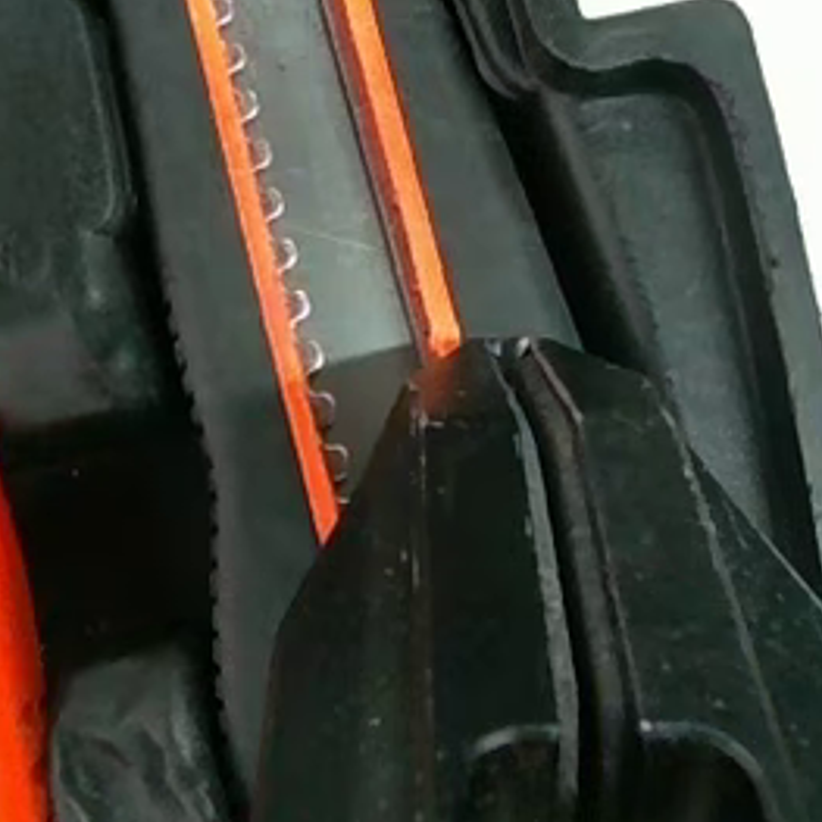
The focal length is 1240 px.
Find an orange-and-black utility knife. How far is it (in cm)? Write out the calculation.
Location: (335, 210)
Endpoints: (144, 179), (493, 121)
Size in the image = √((493 − 144)² + (179 − 121)²) = 354 px
Actual size ≈ 3.0 cm
Distance = focal length × actual size / size in the image = 1240 × 3.0 / 354 = 10.5 cm
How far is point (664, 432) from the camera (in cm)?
8.5
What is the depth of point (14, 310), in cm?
10.0
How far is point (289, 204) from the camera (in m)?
0.106
